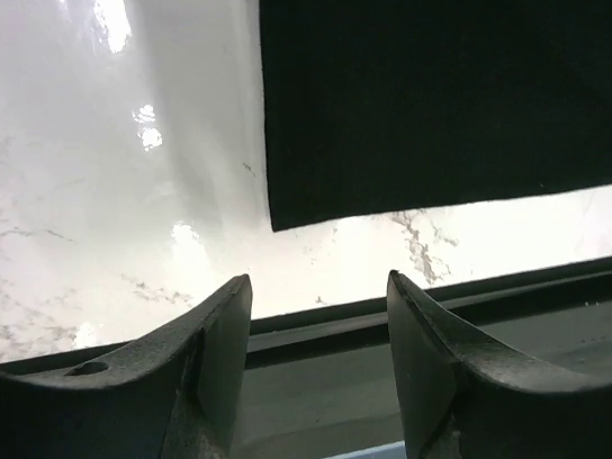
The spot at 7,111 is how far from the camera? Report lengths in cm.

About 13 cm.

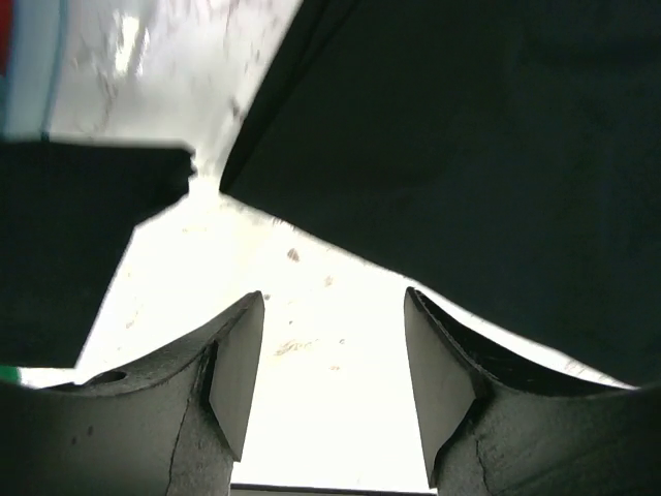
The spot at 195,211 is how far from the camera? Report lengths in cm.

About 22 cm.

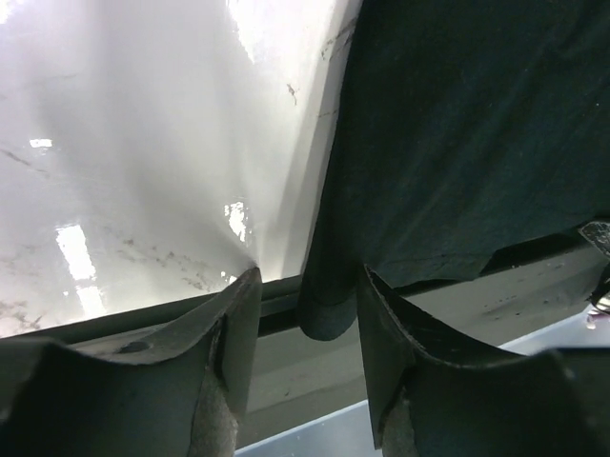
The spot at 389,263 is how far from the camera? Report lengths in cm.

About 17 cm.

